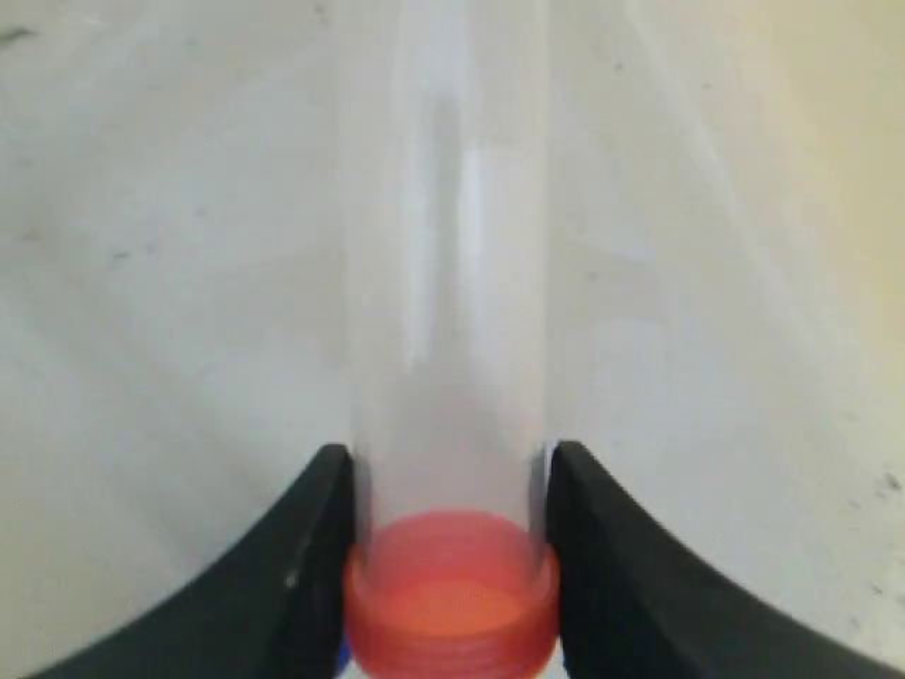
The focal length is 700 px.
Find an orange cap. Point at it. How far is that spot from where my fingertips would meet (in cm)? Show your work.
Where the fingertips would meet: pixel (447, 495), depth ≈ 12.0 cm
Orange cap: pixel (450, 610), depth ≈ 9.1 cm
Ahead = object depth - fingertip depth = 9.1 - 12.0 = -2.9 cm
Right of the fingertips ≈ 0.1 cm
Down from the fingertips ≈ 0.7 cm
Total distance = √(ahead² + right² + down²) = √((-2.9)² + 0.1² + 0.7²) = 3.0 cm
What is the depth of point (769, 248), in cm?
13.2
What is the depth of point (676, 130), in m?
0.127
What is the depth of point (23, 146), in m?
0.127
